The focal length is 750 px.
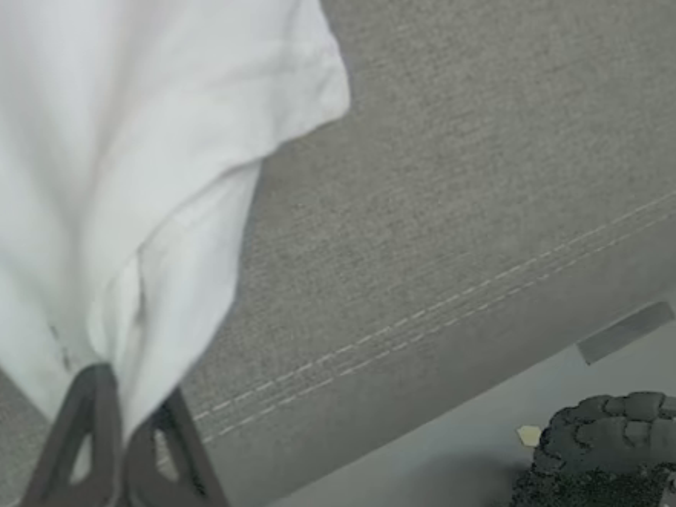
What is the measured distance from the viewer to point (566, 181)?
10.55 inches

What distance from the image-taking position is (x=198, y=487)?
8.2cm

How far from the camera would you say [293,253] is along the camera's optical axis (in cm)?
20.6

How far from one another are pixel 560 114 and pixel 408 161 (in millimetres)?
63

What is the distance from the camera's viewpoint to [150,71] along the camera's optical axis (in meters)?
0.15

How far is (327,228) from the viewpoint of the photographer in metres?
0.21

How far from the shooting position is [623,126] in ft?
0.94

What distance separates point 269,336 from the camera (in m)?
0.20

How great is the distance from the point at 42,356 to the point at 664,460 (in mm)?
466

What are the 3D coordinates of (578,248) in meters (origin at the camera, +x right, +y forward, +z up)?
(0.072, 0.271, 0.000)

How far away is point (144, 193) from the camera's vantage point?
0.422 ft

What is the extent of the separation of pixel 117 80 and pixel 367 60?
9.8 centimetres

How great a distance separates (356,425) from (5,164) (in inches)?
5.25

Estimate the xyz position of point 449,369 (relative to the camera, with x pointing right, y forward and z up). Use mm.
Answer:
(33, 251, -36)

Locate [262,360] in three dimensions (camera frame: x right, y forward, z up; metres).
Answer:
(-0.019, 0.196, -0.027)

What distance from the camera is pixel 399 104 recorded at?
0.23 m

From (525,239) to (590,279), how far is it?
4.0 centimetres

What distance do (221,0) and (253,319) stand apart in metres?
0.08
